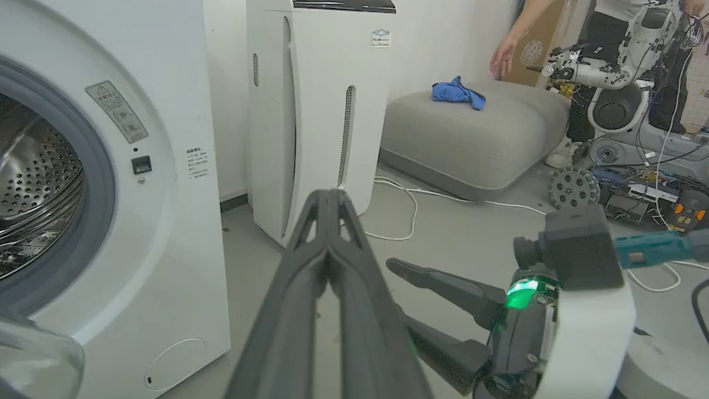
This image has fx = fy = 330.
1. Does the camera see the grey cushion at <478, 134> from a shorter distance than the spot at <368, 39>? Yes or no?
No.
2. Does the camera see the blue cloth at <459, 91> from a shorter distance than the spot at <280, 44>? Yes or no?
No.
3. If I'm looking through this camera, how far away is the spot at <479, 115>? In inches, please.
52.3
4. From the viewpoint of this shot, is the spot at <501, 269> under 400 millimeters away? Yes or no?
No.
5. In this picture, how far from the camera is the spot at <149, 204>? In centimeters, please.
43.7
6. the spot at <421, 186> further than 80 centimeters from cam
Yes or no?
Yes.
